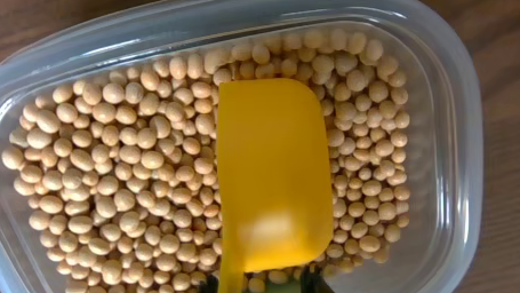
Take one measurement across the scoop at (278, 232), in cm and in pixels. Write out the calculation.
Physical size ≈ 3.2 cm
Opposite edges: (223, 231), (332, 233)
Apparent size = √((332 − 223)² + (233 − 231)²) = 109 px
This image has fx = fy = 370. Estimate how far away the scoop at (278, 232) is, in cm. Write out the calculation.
Distance = focal length × physical size / apparent size = 370 × 3.2 / 109 = 10.9 cm
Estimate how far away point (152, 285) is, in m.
0.15
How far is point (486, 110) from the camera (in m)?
0.18
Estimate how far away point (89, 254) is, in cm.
13.7
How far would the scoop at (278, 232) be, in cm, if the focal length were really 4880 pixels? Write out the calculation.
Distance = focal length × physical size / apparent size = 4880 × 3.2 / 109 = 143.3 cm
